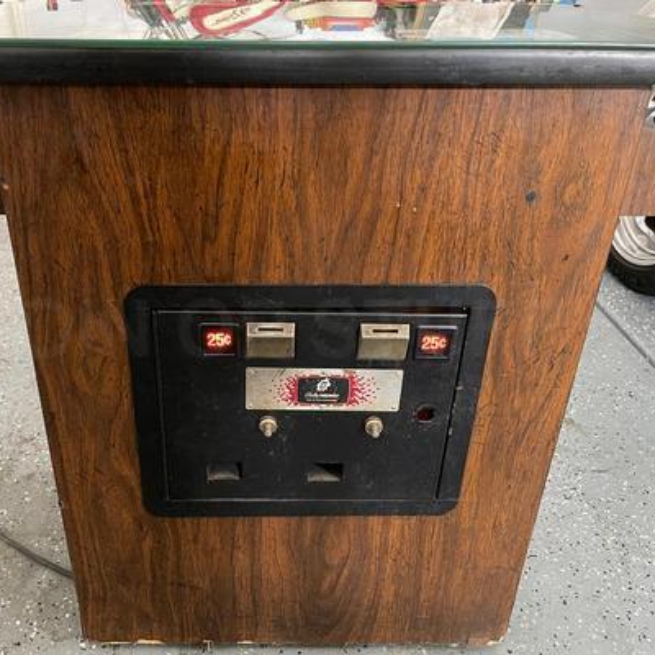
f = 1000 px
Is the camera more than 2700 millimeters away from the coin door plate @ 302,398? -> No.
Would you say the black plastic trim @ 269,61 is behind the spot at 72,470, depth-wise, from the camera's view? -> No.
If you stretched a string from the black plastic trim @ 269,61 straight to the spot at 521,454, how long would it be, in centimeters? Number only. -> 57.9
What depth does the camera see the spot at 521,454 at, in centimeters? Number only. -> 122.1
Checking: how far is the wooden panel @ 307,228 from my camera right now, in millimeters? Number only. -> 1072
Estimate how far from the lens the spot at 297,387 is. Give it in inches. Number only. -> 46.0
